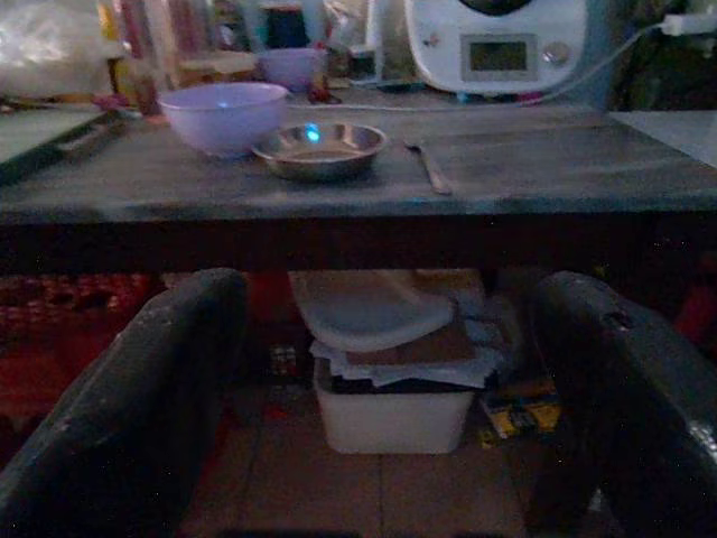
Query: Pixel (64, 410) and pixel (159, 164): distance? I need it in centimeters.
Result: 47.7 cm.
Query: Pixel (231, 488) — depth? I need it in centimeters.
Result: 89.8 cm.
Query: Give me the depth of pixel (483, 194). I need it in centimeters.
Result: 39.7 cm.
Query: How far does pixel (370, 290) lie from the point of view of this shot? I need it in centimeters.
Result: 86.9 cm.
Query: Estimate depth: pixel (64, 410). I need it in centimeters.
Result: 5.8 cm.
